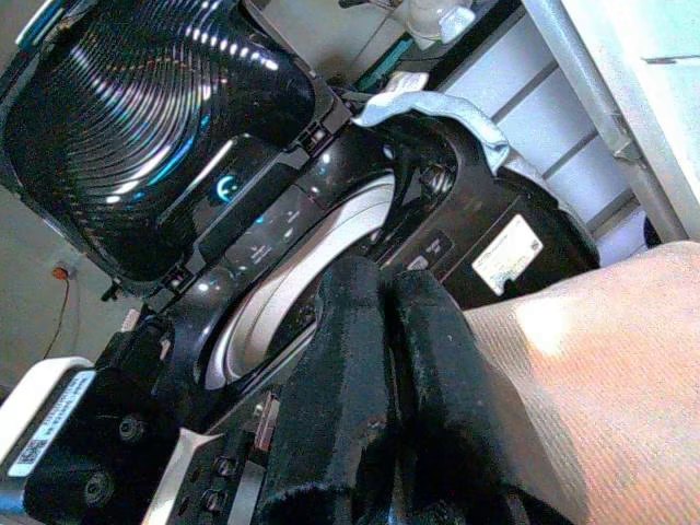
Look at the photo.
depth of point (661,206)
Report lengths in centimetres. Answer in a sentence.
From the viewpoint of this photo, point (661,206) is 33.9 cm away.
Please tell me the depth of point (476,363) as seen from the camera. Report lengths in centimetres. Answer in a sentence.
Point (476,363) sits 6.4 cm from the camera.
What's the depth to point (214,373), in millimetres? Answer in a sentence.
The estimated depth of point (214,373) from the camera is 693 mm.
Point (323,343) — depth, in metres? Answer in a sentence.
The z-distance from the camera to point (323,343) is 0.069 m.
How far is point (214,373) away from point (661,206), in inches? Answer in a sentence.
The vector from point (214,373) to point (661,206) has a length of 24.2 in.
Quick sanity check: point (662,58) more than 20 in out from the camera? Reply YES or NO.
NO.
